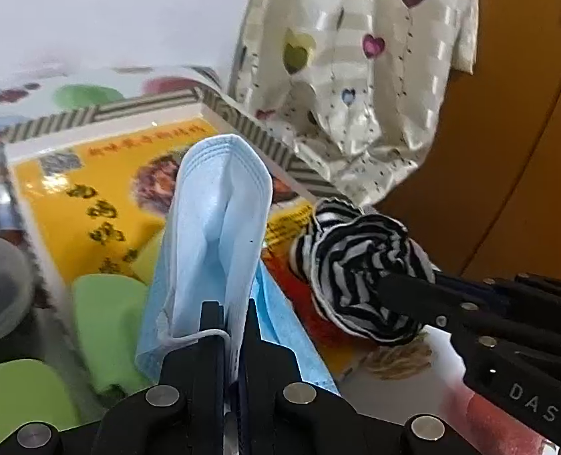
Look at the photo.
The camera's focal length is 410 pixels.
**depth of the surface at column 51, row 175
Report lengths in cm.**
31.9 cm

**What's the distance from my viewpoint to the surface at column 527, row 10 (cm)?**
68.3 cm

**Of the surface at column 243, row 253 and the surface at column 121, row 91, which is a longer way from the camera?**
The surface at column 121, row 91

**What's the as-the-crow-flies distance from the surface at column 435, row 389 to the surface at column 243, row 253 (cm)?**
21.5 cm

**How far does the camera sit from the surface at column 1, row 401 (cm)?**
12.5 cm

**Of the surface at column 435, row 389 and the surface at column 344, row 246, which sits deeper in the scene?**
The surface at column 435, row 389

